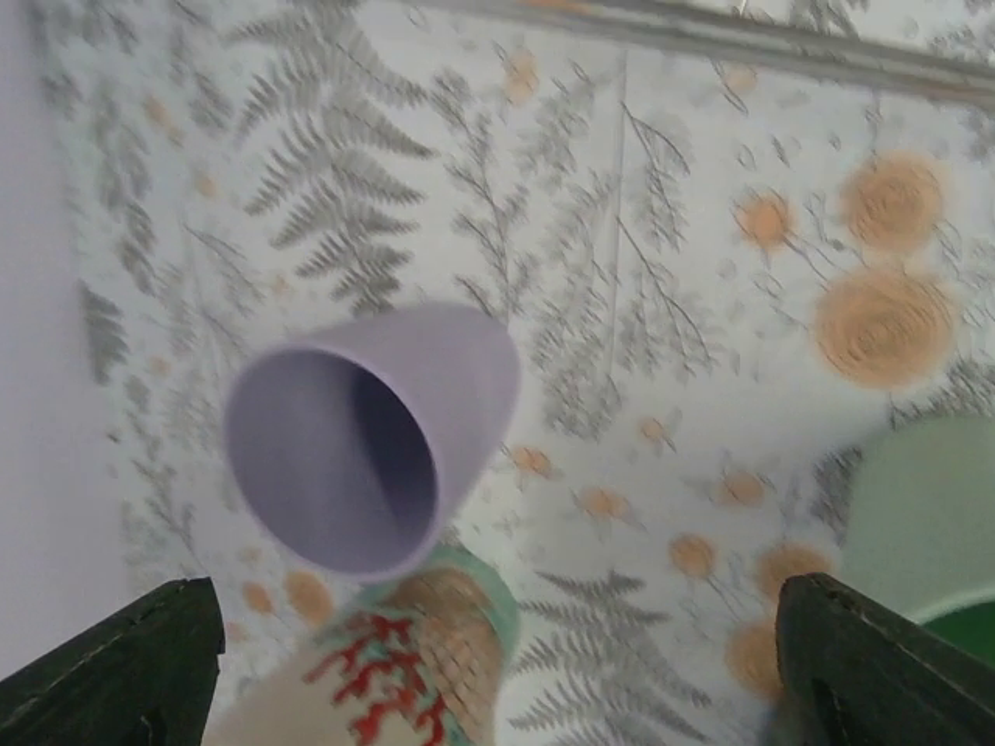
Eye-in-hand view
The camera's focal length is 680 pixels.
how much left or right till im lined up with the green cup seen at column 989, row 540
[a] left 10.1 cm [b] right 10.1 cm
b
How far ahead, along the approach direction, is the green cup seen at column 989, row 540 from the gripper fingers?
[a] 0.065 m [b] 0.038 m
b
